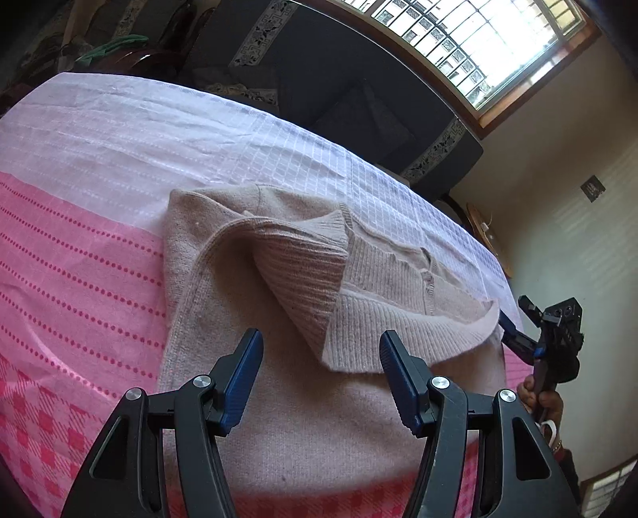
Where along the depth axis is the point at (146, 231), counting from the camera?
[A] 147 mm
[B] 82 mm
[A]
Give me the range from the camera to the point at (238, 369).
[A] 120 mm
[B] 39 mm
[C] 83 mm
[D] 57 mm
[C]
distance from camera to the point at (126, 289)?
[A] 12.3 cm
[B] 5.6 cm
[A]
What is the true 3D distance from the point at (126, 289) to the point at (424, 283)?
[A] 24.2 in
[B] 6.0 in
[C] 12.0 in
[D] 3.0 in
[C]
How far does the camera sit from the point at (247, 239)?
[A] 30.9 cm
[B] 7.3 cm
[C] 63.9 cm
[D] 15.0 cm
[D]
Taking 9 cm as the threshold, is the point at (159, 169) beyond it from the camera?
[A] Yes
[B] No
[A]
